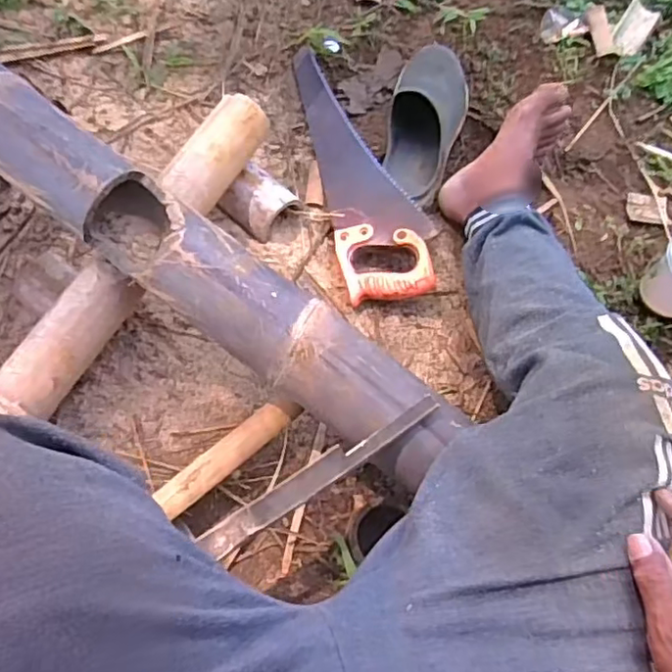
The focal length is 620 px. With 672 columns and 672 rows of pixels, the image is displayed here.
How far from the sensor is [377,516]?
0.663m

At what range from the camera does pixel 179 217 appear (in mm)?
637

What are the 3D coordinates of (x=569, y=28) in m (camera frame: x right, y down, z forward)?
(0.379, -0.498, 1.003)

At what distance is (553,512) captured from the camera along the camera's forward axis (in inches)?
18.06

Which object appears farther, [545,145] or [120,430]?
[545,145]

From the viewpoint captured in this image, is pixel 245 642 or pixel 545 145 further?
pixel 545 145

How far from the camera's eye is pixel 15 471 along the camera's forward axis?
0.968ft

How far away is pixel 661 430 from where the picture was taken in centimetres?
48.8

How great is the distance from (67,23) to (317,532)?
890 mm

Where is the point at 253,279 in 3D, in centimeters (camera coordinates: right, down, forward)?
(-8.3, -5.6, 62.1)

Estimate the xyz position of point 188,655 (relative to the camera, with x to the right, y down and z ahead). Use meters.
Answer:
(-0.080, 0.175, 0.338)

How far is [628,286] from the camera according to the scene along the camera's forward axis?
80.9 cm

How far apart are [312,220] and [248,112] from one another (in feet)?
0.535

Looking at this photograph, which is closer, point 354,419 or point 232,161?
point 354,419

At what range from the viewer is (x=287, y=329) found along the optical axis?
1.989ft

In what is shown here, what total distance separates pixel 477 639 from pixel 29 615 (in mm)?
285

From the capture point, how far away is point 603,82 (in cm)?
96.8

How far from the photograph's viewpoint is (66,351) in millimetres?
665

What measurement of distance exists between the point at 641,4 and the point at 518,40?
20.9cm

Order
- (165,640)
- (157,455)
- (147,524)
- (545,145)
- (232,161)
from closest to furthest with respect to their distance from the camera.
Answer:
(165,640), (147,524), (157,455), (232,161), (545,145)

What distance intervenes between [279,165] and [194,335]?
29.0cm

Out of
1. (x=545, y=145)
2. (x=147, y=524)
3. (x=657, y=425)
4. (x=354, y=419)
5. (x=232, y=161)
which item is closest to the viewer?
(x=147, y=524)

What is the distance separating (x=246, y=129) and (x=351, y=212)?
0.560ft
